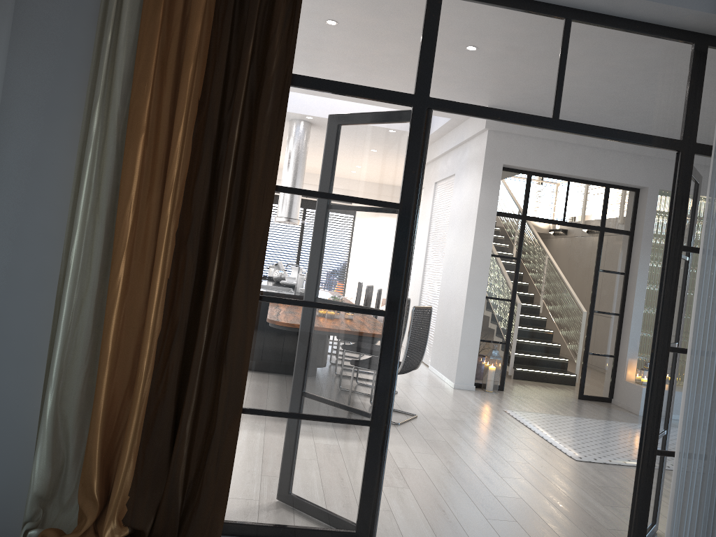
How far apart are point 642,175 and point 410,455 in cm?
502

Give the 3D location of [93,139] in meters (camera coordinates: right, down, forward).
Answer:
(-1.05, -0.45, 2.46)

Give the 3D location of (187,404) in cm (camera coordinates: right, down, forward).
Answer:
(-67, 60, 244)

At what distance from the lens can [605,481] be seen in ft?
14.6

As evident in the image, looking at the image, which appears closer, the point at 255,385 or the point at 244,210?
the point at 244,210

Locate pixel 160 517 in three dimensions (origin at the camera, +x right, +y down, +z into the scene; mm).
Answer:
(-775, 1039, 2432)

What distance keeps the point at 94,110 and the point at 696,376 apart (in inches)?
113

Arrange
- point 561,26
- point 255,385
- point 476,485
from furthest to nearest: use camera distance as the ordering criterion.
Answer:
point 476,485 > point 561,26 > point 255,385

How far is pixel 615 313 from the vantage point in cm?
774

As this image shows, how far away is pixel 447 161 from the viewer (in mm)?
9000

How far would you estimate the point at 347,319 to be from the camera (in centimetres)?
292

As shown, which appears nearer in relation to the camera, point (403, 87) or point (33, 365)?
point (33, 365)

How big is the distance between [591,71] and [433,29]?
82 cm

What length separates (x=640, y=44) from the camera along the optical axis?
3101 millimetres

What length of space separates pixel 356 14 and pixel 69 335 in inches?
75.0

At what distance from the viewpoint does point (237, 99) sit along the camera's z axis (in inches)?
98.1

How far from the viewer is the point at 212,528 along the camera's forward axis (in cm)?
239

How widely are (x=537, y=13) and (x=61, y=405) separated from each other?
2.78 meters

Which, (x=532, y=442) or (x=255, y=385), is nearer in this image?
(x=255, y=385)

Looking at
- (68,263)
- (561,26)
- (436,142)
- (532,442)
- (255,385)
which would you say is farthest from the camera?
(436,142)

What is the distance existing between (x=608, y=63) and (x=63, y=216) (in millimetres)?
2631

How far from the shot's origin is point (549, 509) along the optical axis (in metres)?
3.74

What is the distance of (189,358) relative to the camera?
8.30 ft
